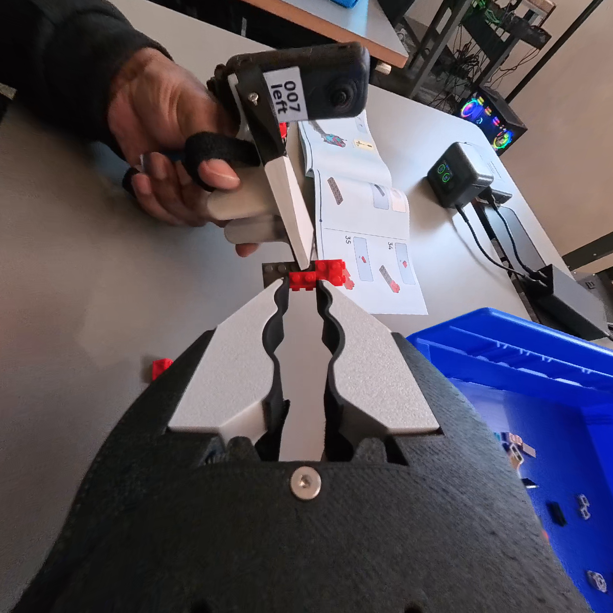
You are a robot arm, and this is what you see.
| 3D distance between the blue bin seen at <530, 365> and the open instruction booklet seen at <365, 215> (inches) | 8.5 |
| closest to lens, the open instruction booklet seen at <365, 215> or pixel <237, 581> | pixel <237, 581> |
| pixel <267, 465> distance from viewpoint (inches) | 2.1 |
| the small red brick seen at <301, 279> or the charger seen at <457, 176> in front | small red brick |
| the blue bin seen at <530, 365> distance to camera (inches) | 8.6 |
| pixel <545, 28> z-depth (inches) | 83.0 |
